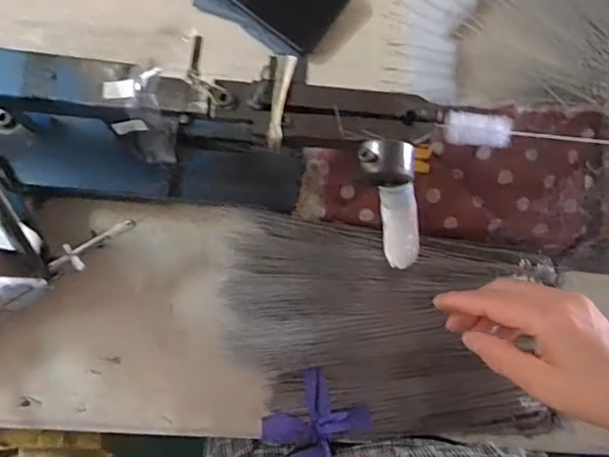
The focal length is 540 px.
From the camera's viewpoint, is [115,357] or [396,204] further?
[115,357]

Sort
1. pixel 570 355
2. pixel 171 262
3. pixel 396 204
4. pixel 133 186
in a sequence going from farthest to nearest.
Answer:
pixel 171 262 → pixel 133 186 → pixel 396 204 → pixel 570 355

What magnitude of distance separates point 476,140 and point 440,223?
0.111m

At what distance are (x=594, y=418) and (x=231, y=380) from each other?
0.946 feet

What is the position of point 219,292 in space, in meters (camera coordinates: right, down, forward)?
(-0.074, 0.056, 0.470)

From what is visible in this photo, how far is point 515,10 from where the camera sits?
521 mm

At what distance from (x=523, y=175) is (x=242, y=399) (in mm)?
308

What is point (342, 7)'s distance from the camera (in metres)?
0.506

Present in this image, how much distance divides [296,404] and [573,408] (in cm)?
22.2

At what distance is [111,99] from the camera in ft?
1.062

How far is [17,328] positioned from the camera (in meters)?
0.451

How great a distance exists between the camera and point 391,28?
20.11 inches

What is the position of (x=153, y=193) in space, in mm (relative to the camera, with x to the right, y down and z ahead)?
(-121, -28, 435)

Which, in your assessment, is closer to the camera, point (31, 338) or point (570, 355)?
point (570, 355)

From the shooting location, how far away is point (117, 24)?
1.645 feet

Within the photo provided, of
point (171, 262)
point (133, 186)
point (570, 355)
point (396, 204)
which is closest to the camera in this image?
point (570, 355)

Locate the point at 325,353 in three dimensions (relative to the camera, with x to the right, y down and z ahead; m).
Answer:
(0.018, 0.107, 0.465)

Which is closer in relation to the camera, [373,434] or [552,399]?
[552,399]

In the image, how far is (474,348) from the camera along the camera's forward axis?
36.5 centimetres

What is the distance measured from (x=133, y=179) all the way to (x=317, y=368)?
0.717 ft

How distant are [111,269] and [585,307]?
36.8 centimetres

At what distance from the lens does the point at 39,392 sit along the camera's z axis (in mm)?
454

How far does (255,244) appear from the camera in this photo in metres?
0.470
